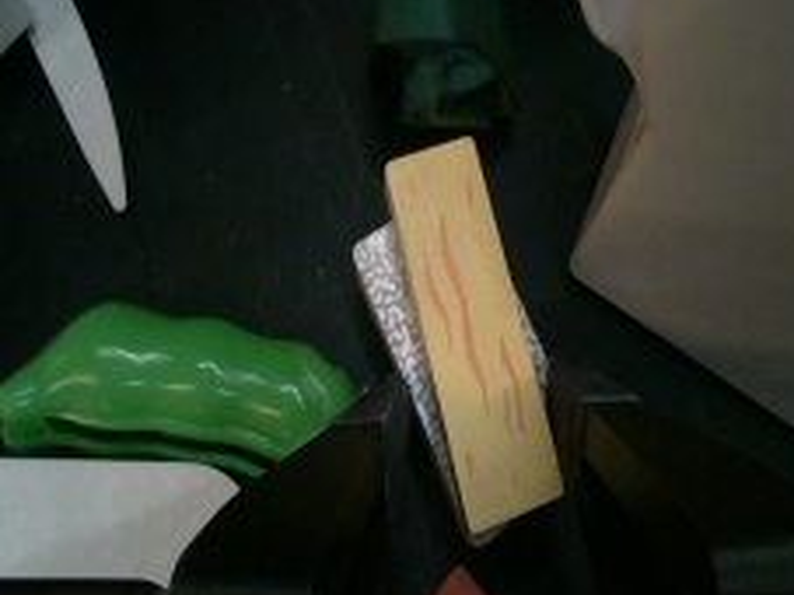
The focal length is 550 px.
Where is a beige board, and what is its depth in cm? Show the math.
Pixel: (463, 292)
Edges: (424, 347), (519, 323)
Size in the image = √((519 - 424)² + (347 - 323)²) = 98 px
Physical size ≈ 2.4 cm
Distance from the camera = focal length × physical size / size in the image = 550 × 2.4 / 98 = 13.5 cm
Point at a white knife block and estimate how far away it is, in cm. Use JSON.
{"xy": [743, 208], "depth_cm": 11.7}
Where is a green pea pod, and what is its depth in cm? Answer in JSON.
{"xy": [120, 379], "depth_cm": 12.8}
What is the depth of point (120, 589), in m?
0.118
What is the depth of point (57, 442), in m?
0.131
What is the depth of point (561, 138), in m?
0.185
